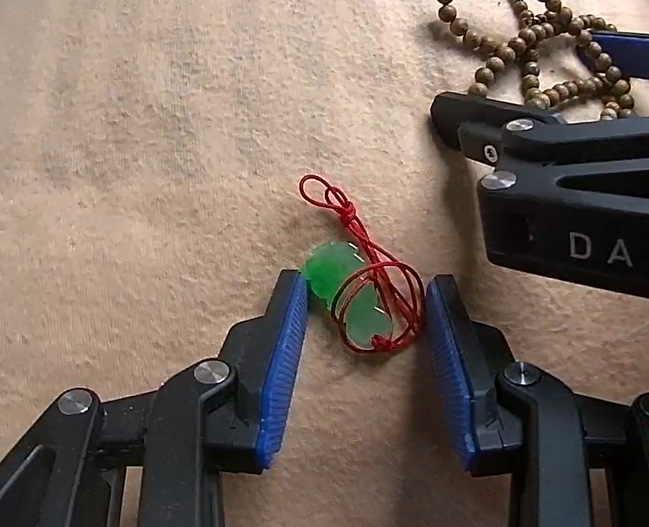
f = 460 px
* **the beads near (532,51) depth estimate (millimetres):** 145
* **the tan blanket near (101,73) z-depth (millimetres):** 130
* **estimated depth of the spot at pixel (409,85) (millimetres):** 141
